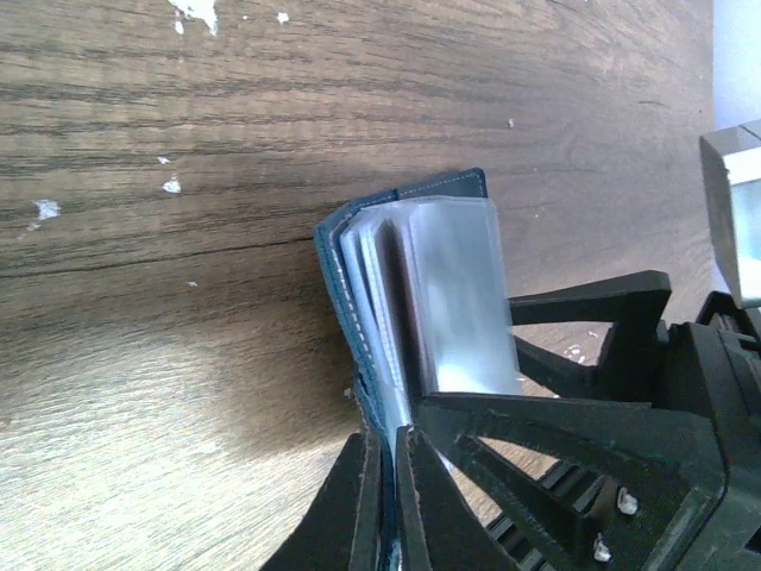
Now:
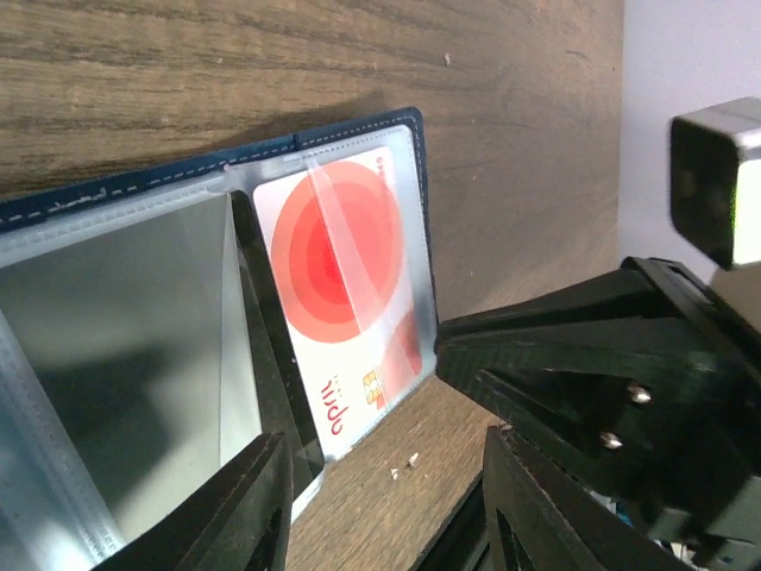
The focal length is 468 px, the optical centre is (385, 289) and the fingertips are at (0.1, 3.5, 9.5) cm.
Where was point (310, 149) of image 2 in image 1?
[406, 198]
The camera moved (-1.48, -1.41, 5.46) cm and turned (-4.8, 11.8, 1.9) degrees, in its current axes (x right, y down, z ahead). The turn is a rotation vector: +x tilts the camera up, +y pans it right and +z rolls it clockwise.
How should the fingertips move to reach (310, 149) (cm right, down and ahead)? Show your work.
In image 1: (406, 198)
Lens distortion: small
Corrected for the turn = (406, 198) rotated by (4.8, -11.8, -1.9) degrees = (305, 156)
Shift in y = 156 - 149 = 7 px, too small to triangulate
Estimated depth ~ 12.7 cm
Right of the camera = (x - centre x) * depth / focal length = (310 - 385) * 12.7 / 468 = -2.0 cm
Down from the camera = (y - centre y) * depth / focal length = (149 - 289) * 12.7 / 468 = -3.8 cm
Offset = (right, down, depth) - fingertips = (-2.0, -3.8, 12.7) - (0.1, 3.5, 9.5) = (-2.1, -7.3, 3.2) cm
Between the fingers? no
